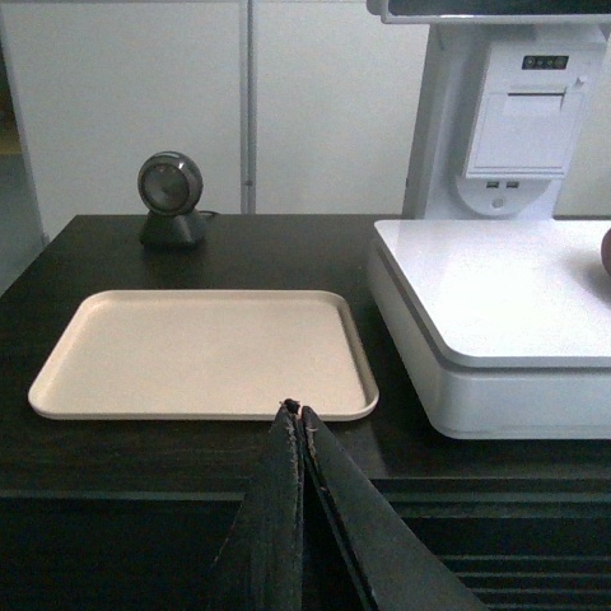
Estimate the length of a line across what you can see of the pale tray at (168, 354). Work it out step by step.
Real size ≈ 30.0 cm
Opposite edges: (51, 353), (364, 356)
Apparent size = √((364 - 51)² + (356 - 353)²) = 313 px
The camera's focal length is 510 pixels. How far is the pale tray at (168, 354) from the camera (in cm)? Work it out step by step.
Depth = focal length · real size / apparent size = 510 · 30.0 / 313 = 48.9 cm
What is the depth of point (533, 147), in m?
0.58
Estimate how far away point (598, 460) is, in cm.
37.8
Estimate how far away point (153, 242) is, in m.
0.74
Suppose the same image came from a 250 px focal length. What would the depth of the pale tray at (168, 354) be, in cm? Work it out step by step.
Depth = focal length · real size / apparent size = 250 · 30.0 / 313 = 24.0 cm
